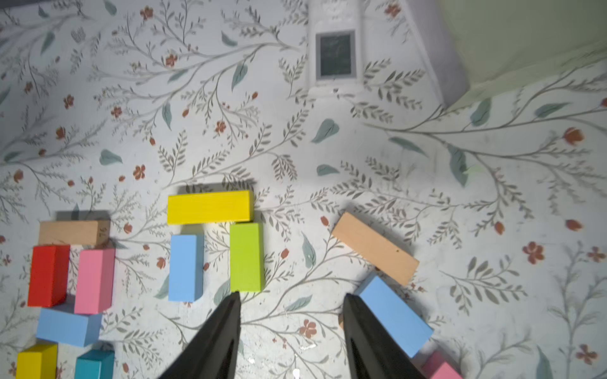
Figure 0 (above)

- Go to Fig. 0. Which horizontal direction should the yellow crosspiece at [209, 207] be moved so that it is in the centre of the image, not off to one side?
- right
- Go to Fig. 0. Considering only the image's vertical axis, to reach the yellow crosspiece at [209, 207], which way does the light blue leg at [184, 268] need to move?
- up
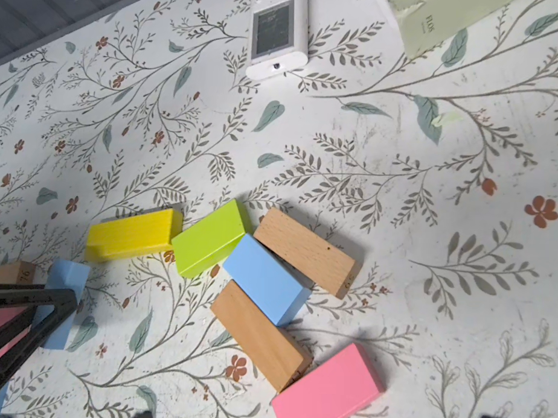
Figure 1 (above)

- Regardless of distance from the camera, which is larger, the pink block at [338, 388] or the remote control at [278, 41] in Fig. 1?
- the remote control
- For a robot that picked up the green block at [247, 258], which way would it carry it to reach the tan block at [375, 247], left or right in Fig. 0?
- right
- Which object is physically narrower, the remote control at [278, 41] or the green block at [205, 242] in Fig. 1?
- the green block
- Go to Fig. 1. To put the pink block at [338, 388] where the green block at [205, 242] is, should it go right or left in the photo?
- left
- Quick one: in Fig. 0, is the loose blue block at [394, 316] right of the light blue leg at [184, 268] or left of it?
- right
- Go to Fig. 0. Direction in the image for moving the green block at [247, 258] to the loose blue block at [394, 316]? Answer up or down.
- down
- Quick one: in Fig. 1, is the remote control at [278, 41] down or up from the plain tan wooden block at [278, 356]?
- up
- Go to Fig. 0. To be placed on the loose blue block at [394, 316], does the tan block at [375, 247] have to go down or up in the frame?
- down
